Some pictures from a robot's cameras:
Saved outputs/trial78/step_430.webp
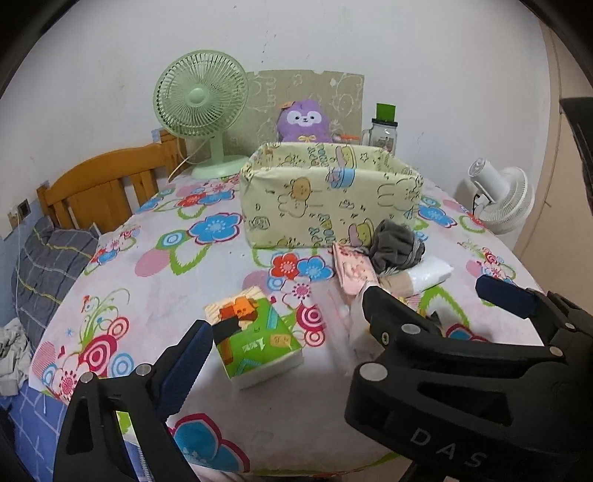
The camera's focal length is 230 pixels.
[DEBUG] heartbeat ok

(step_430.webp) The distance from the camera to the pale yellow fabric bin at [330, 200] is 22.4 cm.
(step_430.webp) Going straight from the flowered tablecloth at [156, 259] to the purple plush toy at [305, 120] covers 48.4 cm.
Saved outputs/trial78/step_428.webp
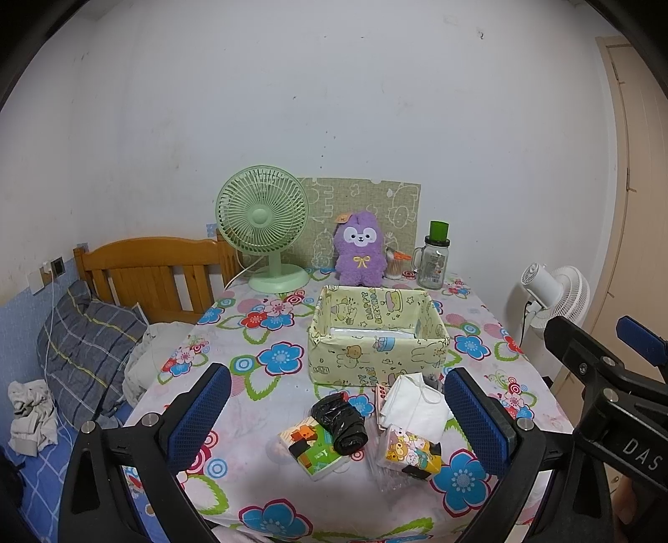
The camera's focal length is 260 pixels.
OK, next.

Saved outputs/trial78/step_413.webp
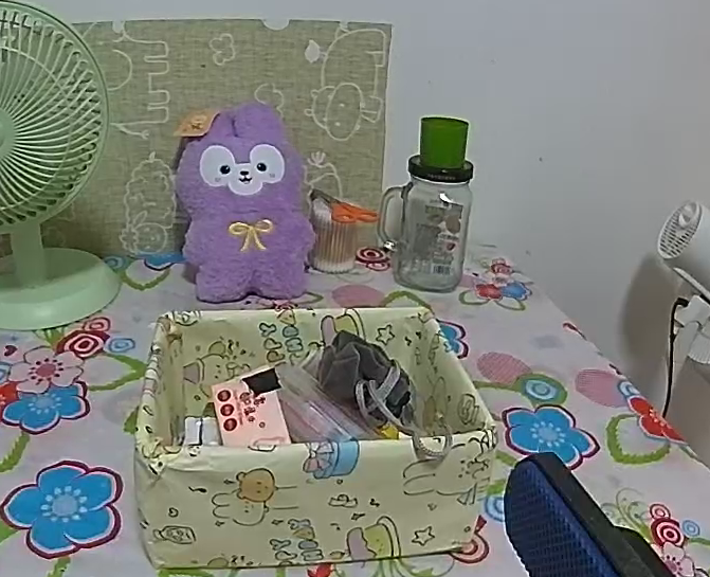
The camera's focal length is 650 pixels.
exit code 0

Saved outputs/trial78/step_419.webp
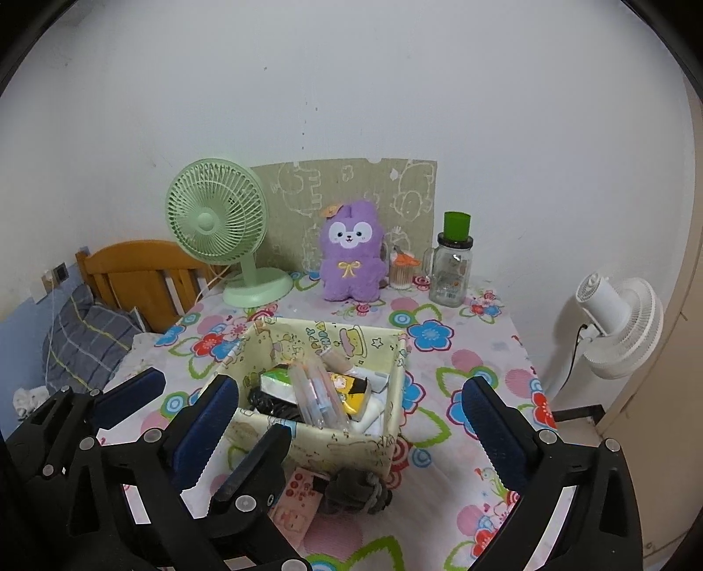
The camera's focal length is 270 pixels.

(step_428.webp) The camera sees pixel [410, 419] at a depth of 27.4 cm.
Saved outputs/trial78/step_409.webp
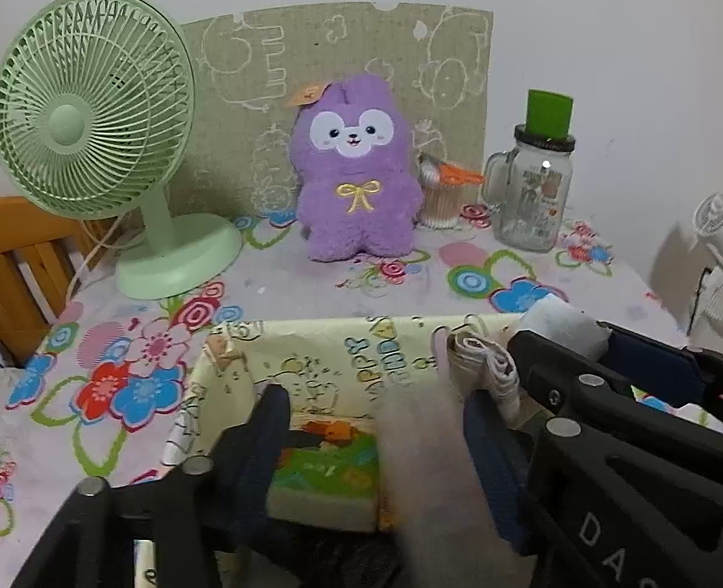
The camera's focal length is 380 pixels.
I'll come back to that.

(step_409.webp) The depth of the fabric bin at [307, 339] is 18.7 cm.
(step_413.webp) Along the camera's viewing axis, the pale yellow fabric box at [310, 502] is 33.6 cm out.
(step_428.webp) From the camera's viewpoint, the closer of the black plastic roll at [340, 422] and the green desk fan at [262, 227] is the black plastic roll.
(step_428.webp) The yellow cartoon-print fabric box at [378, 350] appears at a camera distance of 33.2 cm.
